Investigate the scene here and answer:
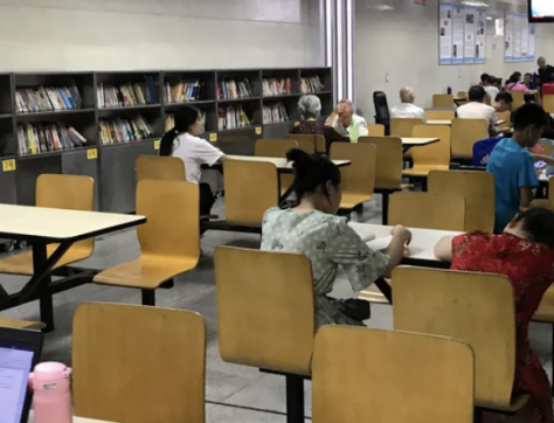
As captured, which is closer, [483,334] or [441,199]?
[483,334]

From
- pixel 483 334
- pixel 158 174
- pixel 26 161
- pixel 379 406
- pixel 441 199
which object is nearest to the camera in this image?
pixel 379 406

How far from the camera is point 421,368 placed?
2125 millimetres

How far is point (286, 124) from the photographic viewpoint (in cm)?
1100

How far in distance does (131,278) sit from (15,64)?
3.79m

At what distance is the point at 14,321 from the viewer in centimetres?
409

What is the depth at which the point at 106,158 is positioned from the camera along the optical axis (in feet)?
27.0

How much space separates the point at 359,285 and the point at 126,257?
388 cm

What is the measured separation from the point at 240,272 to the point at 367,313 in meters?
0.54

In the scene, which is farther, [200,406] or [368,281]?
[368,281]

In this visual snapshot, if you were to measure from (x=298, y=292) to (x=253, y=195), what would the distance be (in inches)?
115

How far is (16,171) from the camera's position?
740cm

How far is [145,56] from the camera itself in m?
9.03

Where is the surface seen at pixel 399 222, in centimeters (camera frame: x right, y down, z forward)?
(65, 6, 454)

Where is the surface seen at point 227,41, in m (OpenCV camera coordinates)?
(-0.58, -2.02, 10.22)

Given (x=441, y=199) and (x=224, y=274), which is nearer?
(x=224, y=274)

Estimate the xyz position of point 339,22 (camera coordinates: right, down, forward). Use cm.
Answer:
(89, -267, 1204)

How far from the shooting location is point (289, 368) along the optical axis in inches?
125

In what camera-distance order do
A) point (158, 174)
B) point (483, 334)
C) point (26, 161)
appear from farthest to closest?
point (26, 161) → point (158, 174) → point (483, 334)

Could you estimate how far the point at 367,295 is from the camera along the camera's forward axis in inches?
157

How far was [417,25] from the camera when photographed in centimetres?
1461

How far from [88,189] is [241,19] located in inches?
224

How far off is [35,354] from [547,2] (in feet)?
36.6
